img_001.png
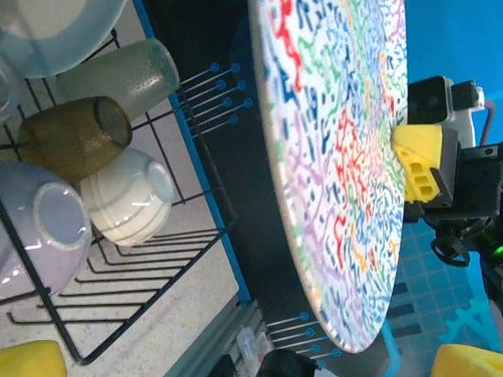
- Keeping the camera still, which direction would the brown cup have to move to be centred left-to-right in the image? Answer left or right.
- right
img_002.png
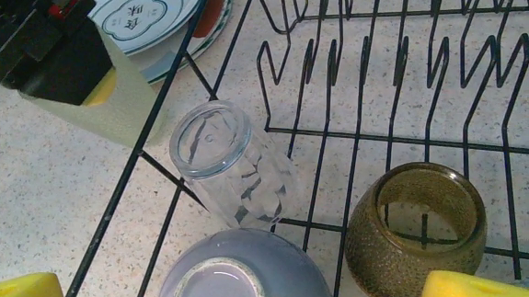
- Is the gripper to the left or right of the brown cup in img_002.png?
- left
